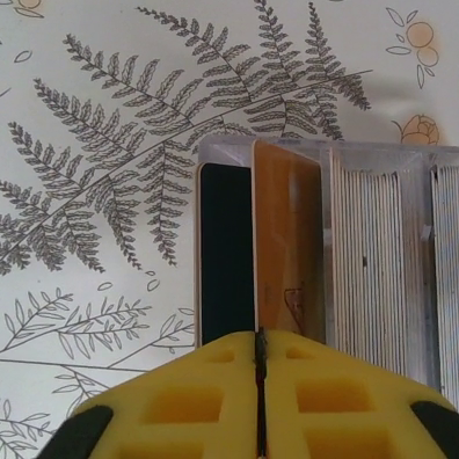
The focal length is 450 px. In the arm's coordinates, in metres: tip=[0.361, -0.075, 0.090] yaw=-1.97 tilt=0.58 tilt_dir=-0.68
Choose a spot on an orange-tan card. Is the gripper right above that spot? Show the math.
Orange-tan card: at (277, 243)
Spot straight below the gripper: (220, 301)
Offset right in the image ≈ 0.007 m
Offset up in the image ≈ 0.022 m
Image right, in the arm's axes = (cos(yaw), sin(yaw)) = (cos(-1.97), sin(-1.97)) = (-0.389, -0.921)
Image up, in the arm's axes = (-sin(yaw), cos(yaw)) = (0.921, -0.389)
Move = offset right · image right + offset up · image up = 0.007 · (-0.389, -0.921) + 0.022 · (0.921, -0.389) = (0.018, -0.015) m
New position = tip + move = (0.361, -0.075) + (0.018, -0.015) = (0.379, -0.090) m
Length of the move = √(0.018² + (-0.015)²) = 0.023 m
Lined up (within 0.02 m)? 0.023 ≥ 0.02, so no
